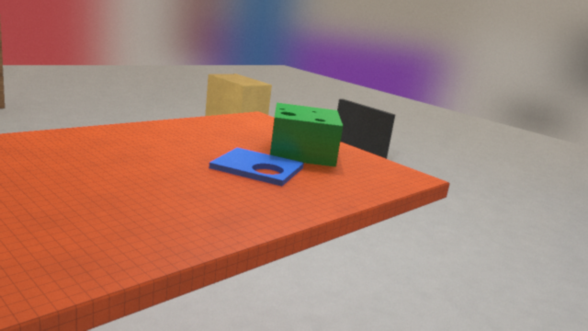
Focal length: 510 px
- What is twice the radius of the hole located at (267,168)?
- 5 centimetres
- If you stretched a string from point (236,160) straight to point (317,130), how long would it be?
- 15 centimetres
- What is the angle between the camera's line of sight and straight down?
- 72 degrees
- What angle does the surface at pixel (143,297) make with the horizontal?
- 90 degrees
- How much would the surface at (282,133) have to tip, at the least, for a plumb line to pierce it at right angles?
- 90 degrees
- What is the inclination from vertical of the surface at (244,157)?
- 90 degrees
